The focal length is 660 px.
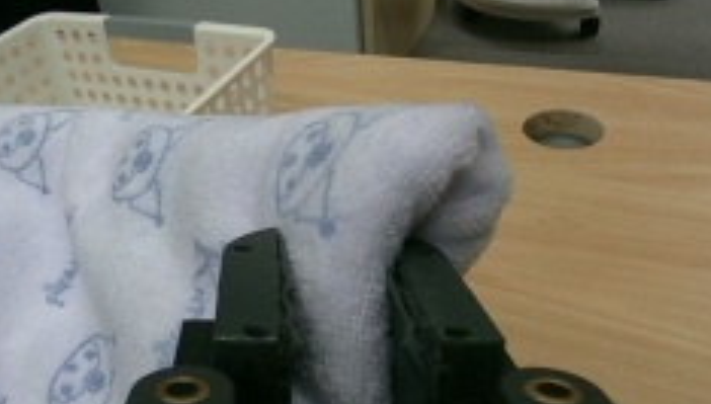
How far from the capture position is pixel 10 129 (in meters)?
0.174

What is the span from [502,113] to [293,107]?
0.151m

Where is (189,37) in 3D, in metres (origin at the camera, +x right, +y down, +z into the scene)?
(-0.111, -0.109, 0.435)

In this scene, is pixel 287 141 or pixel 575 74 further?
pixel 575 74

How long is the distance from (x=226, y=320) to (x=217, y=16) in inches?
64.95

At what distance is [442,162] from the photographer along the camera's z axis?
0.097 m

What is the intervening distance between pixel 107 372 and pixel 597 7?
6.240ft

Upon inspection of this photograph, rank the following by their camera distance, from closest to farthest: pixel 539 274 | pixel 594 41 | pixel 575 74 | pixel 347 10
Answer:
pixel 539 274, pixel 575 74, pixel 347 10, pixel 594 41

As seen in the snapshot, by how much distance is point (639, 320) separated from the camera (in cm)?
31.6

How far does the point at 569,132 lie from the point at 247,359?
0.410 metres

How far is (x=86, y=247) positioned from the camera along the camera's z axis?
145 mm

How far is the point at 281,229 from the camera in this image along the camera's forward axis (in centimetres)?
10.3

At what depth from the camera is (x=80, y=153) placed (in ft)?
0.538

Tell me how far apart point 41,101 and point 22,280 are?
0.390 m

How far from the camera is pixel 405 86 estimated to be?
0.519 meters

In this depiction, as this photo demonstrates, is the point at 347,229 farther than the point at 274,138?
No

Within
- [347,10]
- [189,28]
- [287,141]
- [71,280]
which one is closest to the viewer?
[287,141]

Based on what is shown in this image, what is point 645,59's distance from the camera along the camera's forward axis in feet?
5.820

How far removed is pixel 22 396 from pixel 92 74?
409 mm

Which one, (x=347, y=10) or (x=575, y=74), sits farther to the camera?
(x=347, y=10)

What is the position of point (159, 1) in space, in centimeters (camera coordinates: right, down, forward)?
(-49.5, -50.4, 164.2)

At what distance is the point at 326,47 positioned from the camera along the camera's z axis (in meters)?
1.593

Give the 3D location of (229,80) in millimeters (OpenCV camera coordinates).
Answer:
(-70, -67, 364)
